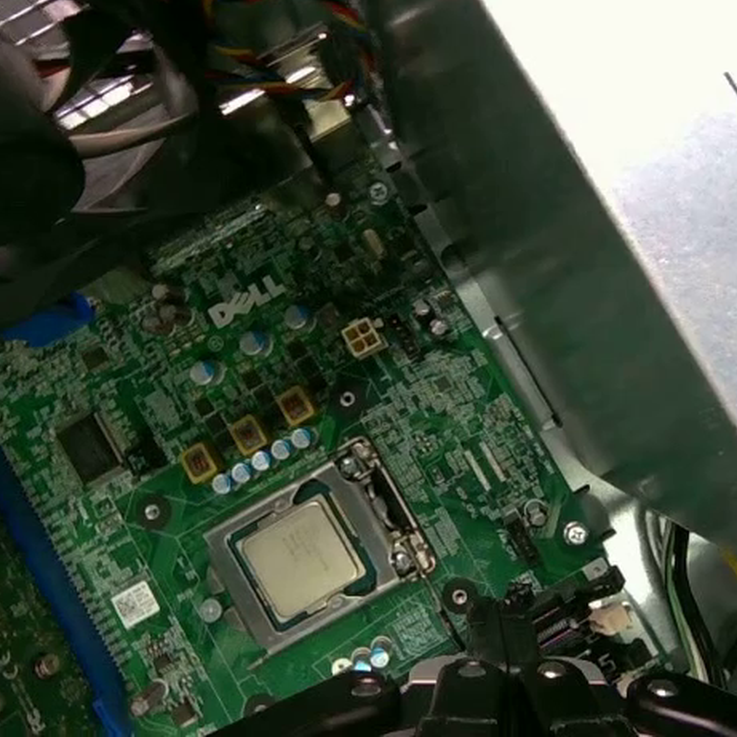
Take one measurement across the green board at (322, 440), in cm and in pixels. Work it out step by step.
True span: about 15.9 cm
Edges: (77, 587), (485, 344)
Span in the image = sqrt((485 - 77)^2 + (587 - 344)^2) = 475 px
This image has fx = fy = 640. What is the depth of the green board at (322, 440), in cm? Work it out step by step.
Depth = focal length * true span / span in the image = 640 * 15.9 / 475 = 21.4 cm
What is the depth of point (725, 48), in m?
0.074
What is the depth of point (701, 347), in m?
0.073
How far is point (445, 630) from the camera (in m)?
0.209
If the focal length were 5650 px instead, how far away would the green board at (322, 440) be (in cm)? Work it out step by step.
Depth = focal length * true span / span in the image = 5650 * 15.9 / 475 = 189.1 cm
